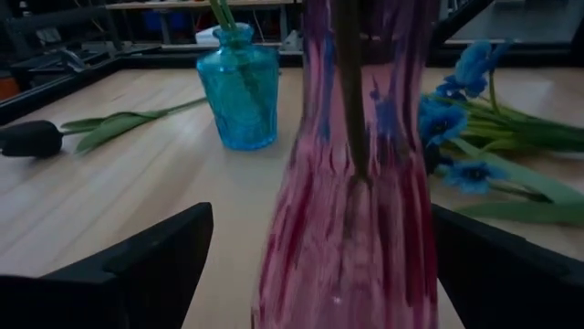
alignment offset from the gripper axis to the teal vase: Left: 0.054 metres; up: 0.049 metres.
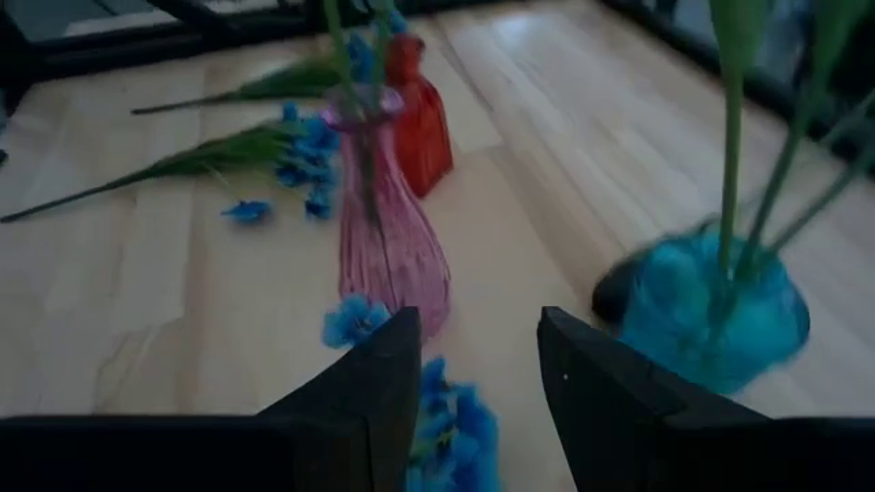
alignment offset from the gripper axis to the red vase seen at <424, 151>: Left: 0.024 metres; up: 0.007 metres.
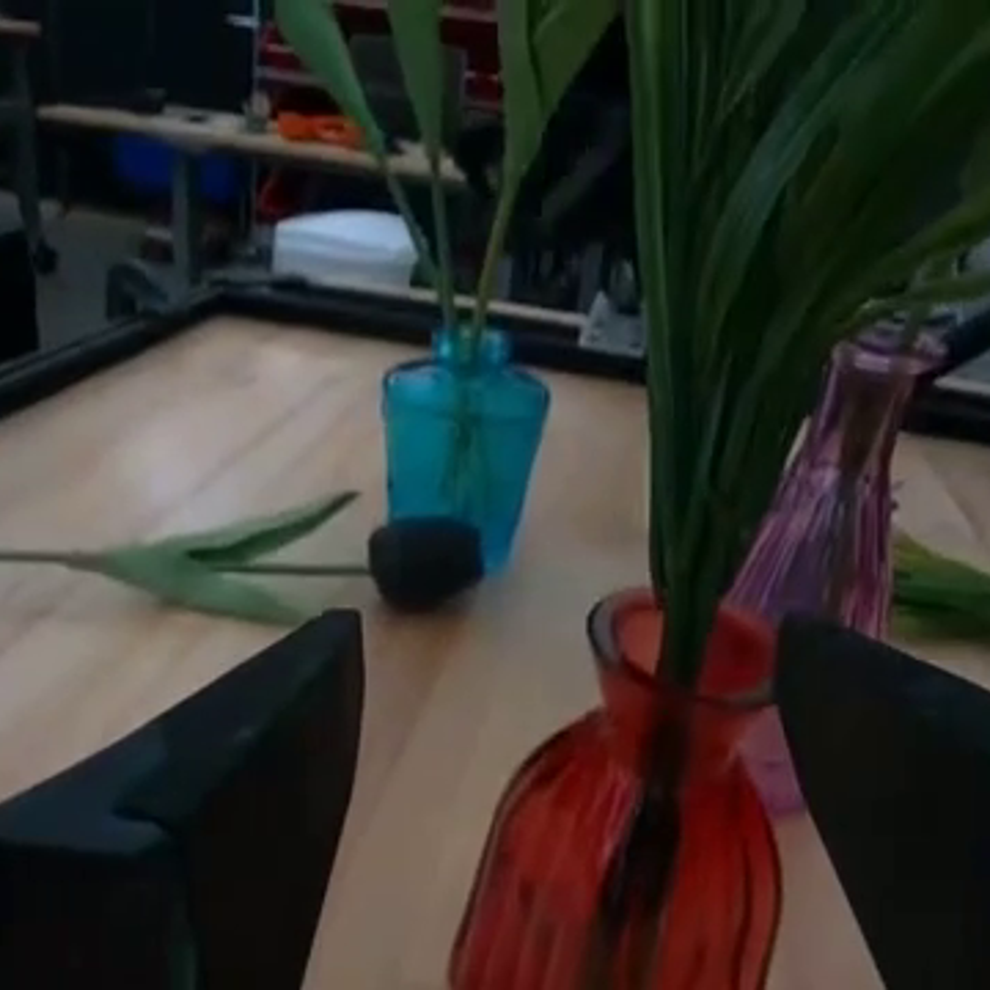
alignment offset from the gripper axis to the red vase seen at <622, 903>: Right: 0.011 metres; down: 0.068 metres.
